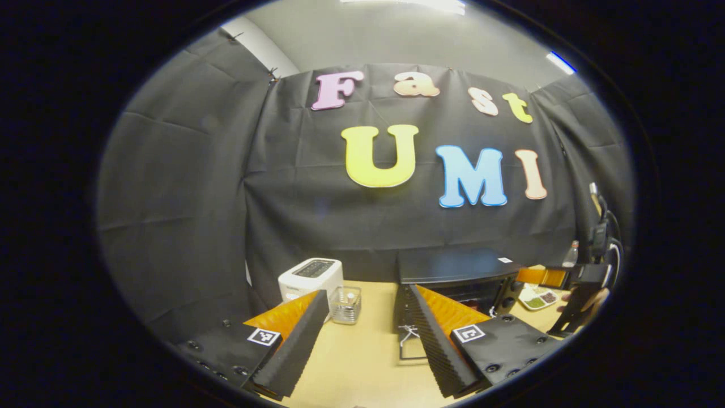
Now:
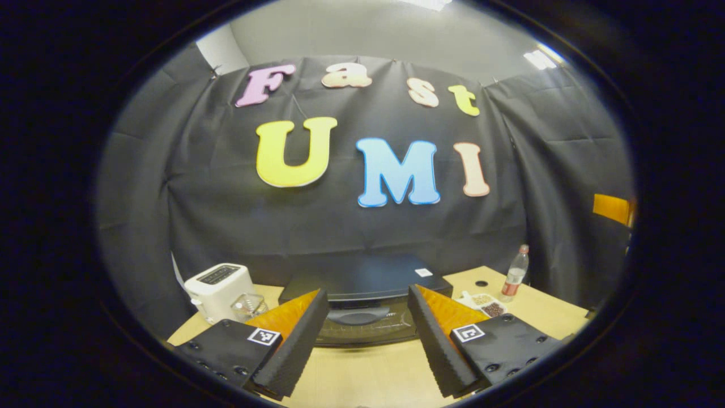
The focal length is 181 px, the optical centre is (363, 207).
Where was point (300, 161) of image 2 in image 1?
[389, 164]
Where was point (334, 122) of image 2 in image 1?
[416, 130]
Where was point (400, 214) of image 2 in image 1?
[474, 214]
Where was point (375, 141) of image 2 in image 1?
[452, 148]
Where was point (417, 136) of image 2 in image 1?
[485, 144]
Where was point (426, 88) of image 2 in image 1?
[485, 97]
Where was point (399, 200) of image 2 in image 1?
[473, 202]
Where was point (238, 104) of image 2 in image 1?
[314, 107]
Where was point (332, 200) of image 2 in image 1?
[418, 201]
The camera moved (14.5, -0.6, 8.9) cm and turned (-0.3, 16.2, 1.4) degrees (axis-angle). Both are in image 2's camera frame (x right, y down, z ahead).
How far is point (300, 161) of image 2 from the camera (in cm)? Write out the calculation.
Same point in image 1: (389, 164)
Lens distortion: too large to triangulate
Depth ~ 72.4 cm
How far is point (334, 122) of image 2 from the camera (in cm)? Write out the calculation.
Same point in image 1: (416, 130)
Lens distortion: too large to triangulate
Depth ~ 74.6 cm
